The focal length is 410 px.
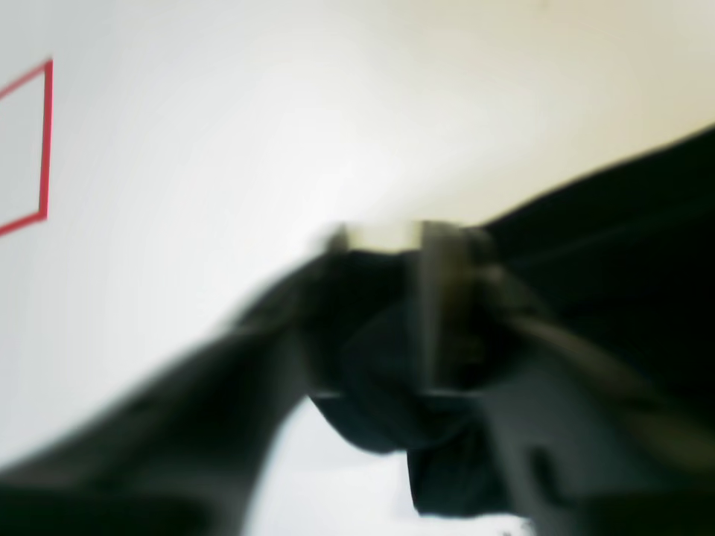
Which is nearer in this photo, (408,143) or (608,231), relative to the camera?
(608,231)

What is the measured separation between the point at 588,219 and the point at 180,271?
0.254 m

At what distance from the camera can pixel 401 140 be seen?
0.242 m

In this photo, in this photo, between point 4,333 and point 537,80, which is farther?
point 4,333

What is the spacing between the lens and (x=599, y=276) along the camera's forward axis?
168 mm

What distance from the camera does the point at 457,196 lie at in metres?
0.220

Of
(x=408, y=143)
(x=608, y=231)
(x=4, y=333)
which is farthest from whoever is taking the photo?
(x=4, y=333)

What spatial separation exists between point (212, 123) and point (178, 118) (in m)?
0.036

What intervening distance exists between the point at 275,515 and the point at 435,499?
9.3 centimetres

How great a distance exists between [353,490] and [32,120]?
1.460 ft

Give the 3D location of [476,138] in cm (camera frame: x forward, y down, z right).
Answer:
(22.3, -7.3, 6.7)

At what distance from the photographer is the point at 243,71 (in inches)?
12.13

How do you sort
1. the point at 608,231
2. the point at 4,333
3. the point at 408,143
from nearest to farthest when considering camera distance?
the point at 608,231, the point at 408,143, the point at 4,333

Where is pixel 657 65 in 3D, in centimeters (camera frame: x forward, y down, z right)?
(19.2, -10.4, 15.3)

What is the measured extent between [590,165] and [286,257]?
0.178 meters

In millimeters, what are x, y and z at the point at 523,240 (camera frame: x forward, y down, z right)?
(190, -14, 81)

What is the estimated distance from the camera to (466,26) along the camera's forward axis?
0.794 feet

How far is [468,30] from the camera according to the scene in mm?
241

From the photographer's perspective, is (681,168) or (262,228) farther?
(262,228)

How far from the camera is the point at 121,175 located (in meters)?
0.338

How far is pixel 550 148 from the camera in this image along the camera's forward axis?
20.5 cm

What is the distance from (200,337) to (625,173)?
261 mm

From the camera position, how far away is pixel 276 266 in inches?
10.11
